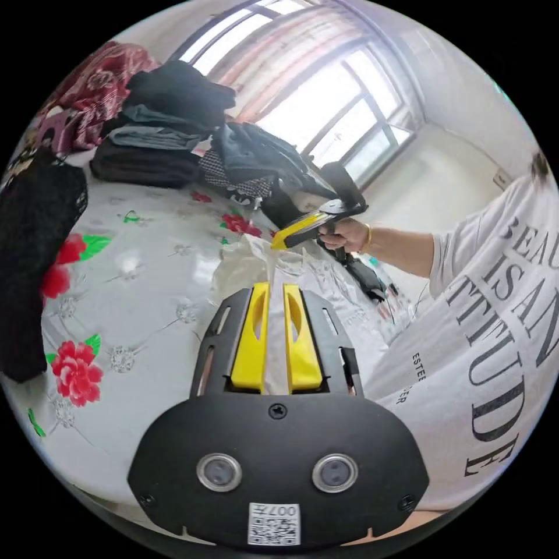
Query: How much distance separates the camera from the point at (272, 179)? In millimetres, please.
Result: 493 millimetres
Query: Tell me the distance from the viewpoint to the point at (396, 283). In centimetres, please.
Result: 169.6 centimetres
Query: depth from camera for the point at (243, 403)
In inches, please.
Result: 1.9 inches
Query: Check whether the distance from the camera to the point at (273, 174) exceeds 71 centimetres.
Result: nope
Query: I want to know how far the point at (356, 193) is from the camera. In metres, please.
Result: 0.250 metres
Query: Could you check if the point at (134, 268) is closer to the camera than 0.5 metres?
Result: yep
